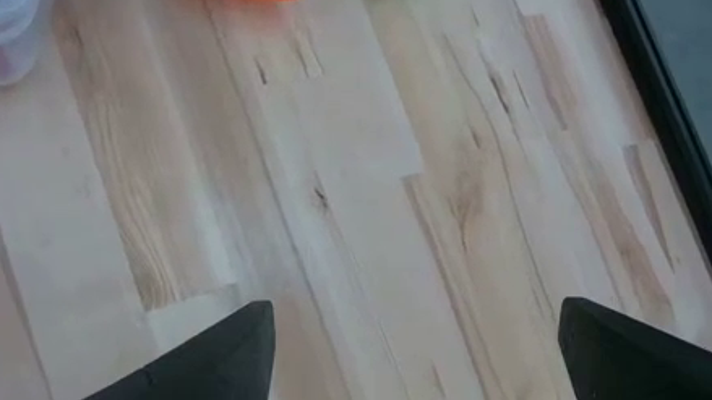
**Question:** What's the camera's distance to point (140,190)? Answer in inches. No need to be exact. Leave out the unit.
**Answer:** 10

**Question:** What is the depth value of point (497,348)? Answer in inches. No need to be exact. Leave out the unit.
**Answer:** 12

**Question:** How far away from the viewer does point (4,395) sit? Answer in inches. No need to be exact. Leave out the unit.
**Answer:** 8

**Question:** depth from camera for point (119,392)
Answer in inches. No need to be exact. Leave out the unit.
**Answer:** 3

